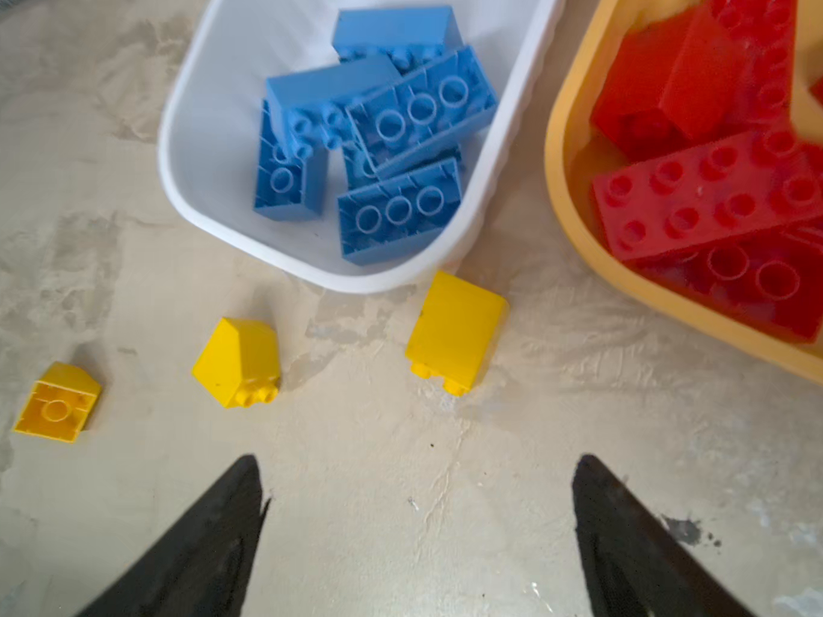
The yellow lego at column 462, row 313 or the yellow brick at column 65, row 393: which is closer to the fingertips of the gripper?
the yellow lego
Judging by the image, which way, down or up, should the red lego at column 674, row 73 go to reach the yellow lego at column 462, row 313?
down
With the gripper not moving, is it right or left that the red lego at column 674, row 73 must go in the image to align with it?
left
Answer farther or closer: relative to the camera, which way must the red lego at column 674, row 73 move to reach the yellow brick at column 65, row 393?
farther
